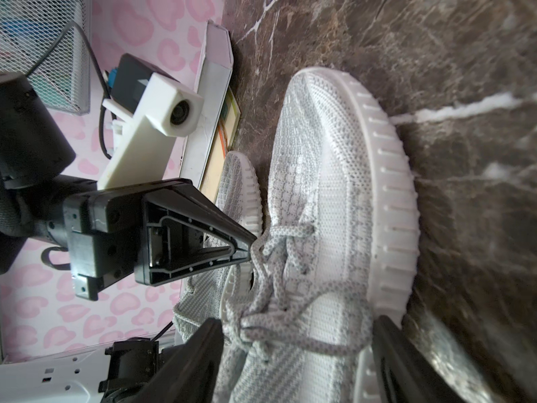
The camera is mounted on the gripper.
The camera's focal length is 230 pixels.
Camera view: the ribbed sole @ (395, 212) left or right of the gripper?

Right, that's it.

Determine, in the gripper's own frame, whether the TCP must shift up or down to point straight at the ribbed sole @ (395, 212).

Shift up.

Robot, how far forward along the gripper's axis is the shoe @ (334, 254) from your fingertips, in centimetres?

Something like 1.8 cm.

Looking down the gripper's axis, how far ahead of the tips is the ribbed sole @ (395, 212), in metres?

Looks like 0.021 m.

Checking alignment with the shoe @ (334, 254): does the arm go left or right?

Right, no doubt.

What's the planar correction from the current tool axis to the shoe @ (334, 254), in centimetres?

Move 1.8 cm to the right and 2.3 cm up.

